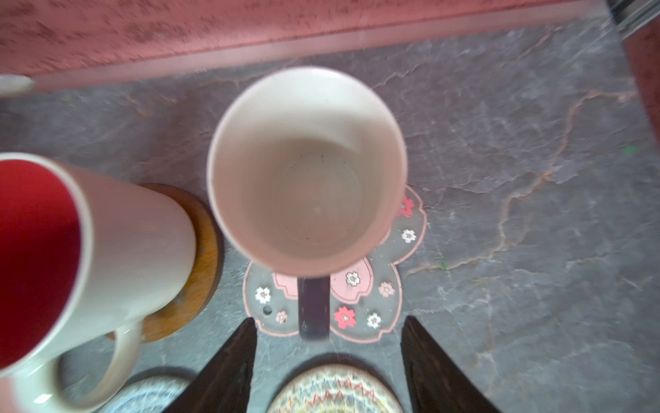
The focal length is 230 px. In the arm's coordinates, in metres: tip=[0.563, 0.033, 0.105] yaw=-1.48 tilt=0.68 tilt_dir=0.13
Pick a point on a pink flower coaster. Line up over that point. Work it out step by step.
Pink flower coaster: at (365, 287)
Where the gripper would land: (324, 325)
Gap right in the picture ≈ 0.029 m
Gap up in the picture ≈ 0.006 m
Picture right, in the arm's axes = (cos(yaw), sin(yaw)) = (cos(-1.48), sin(-1.48)) = (0.091, -0.996)
Picture up, in the arm's axes = (-sin(yaw), cos(yaw)) = (0.996, 0.091)
Move = gap right × picture right + gap up × picture up = 0.029 × (0.091, -0.996) + 0.006 × (0.996, 0.091) = (0.009, -0.028) m
Target = tip + move = (0.563, 0.033) + (0.009, -0.028) = (0.572, 0.005) m
Distance to move = √(0.009² + (-0.028)²) = 0.029 m
Lined up to begin with (within 0.02 m)? 0.029 ≥ 0.02, so no
